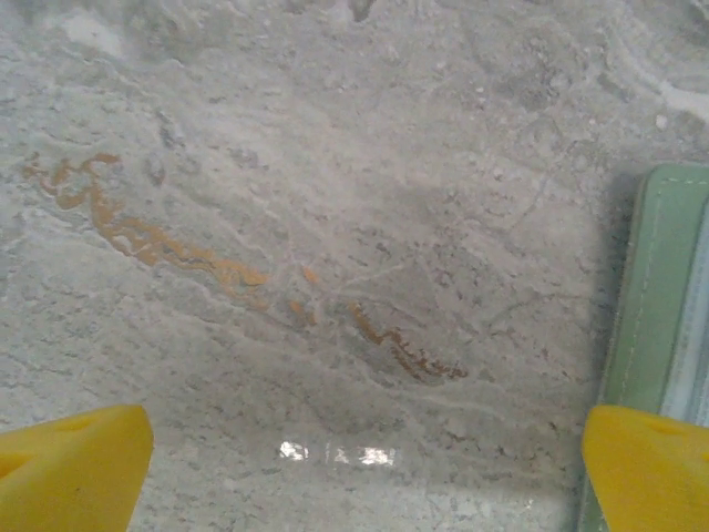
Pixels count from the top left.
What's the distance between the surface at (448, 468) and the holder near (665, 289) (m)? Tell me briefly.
Estimated: 0.064m.

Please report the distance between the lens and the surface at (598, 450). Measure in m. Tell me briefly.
Somewhere near 0.088m.

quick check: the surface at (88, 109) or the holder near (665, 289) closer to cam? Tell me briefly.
Should be the holder near (665, 289).

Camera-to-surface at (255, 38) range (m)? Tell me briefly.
Maybe 0.105m.

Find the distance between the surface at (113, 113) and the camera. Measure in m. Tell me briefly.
Depth: 0.110m.

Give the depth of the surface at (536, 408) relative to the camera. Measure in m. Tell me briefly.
Maybe 0.105m.

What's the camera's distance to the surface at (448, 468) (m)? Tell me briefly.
Its depth is about 0.108m.

